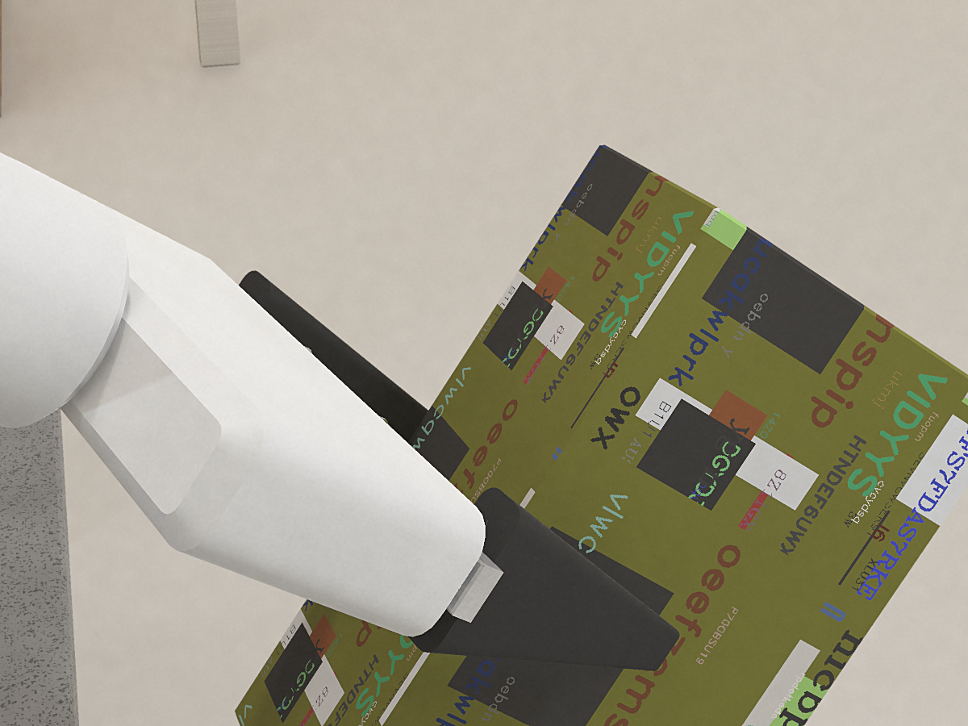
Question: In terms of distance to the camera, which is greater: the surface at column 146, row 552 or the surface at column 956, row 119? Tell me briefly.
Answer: That would be the surface at column 956, row 119.

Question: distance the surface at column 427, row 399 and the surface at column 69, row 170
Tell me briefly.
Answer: Roughly 0.96 m in a straight line.

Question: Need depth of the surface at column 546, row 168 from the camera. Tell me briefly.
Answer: Looks like 2.89 m.

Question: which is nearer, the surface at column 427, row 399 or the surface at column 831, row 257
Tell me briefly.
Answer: That's the surface at column 427, row 399.

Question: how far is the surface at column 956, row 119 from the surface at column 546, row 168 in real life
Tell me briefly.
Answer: 0.69 m or so.

